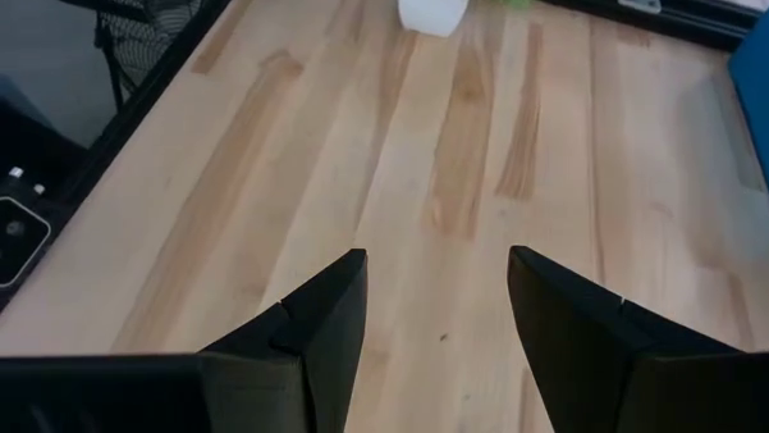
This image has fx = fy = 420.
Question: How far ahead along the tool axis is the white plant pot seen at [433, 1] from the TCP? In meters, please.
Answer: ~0.334 meters

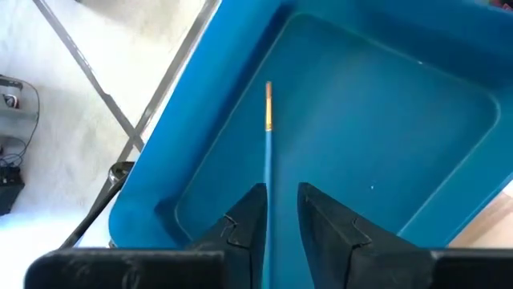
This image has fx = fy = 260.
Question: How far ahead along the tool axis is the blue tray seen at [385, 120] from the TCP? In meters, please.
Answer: ~0.080 meters

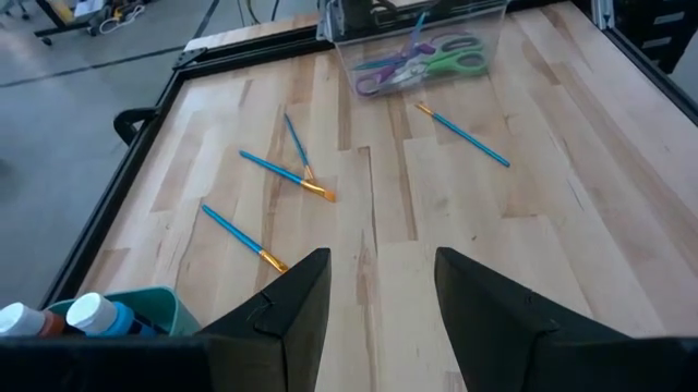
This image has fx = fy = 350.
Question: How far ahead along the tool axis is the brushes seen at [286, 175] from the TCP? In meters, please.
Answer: ~0.349 meters

